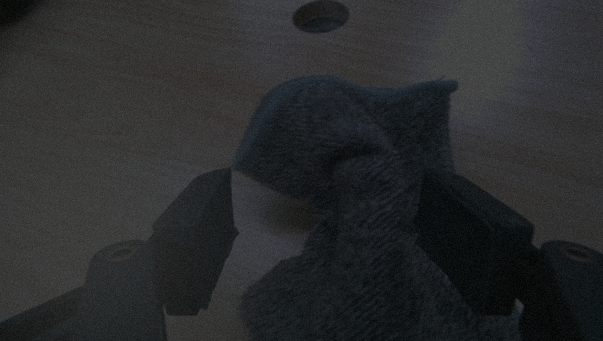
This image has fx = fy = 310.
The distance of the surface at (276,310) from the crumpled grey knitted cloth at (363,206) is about 6.7 cm.
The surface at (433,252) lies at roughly 8.7 cm from the camera.
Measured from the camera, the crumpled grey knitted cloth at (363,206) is 11.4 cm away.
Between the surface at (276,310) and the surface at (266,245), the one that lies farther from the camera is the surface at (266,245).
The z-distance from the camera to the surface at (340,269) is 10.9 cm.
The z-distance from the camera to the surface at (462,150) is 18.3 cm.
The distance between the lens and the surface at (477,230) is 7.0 cm.
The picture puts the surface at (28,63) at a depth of 28.5 cm.
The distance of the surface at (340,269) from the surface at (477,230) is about 5.2 cm.
